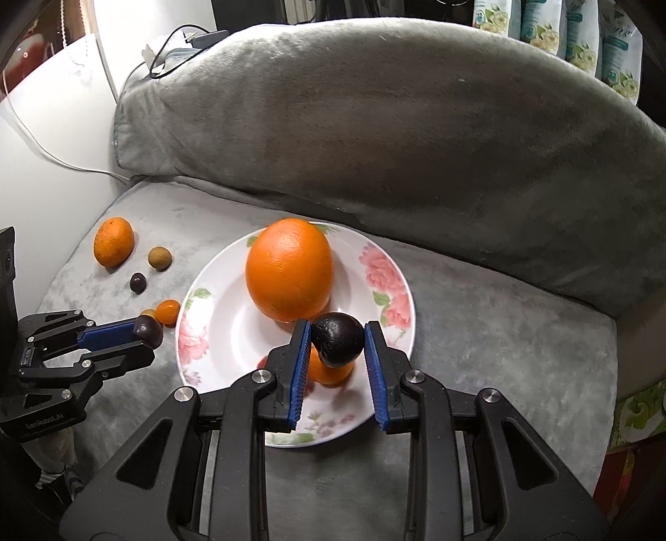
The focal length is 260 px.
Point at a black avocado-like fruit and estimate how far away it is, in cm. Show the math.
Location: (338, 339)
Endpoints: (316, 349), (362, 326)
Apparent span = √((362 - 316)² + (349 - 326)²) = 51 px
Actual span ≈ 2.4 cm
Distance = focal length × actual span / apparent span = 260 × 2.4 / 51 = 12.2 cm
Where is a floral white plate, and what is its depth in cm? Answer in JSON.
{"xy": [375, 291], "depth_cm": 19.0}
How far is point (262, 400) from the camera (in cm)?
7.1
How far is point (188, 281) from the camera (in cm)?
24.0
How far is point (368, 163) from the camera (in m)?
0.192
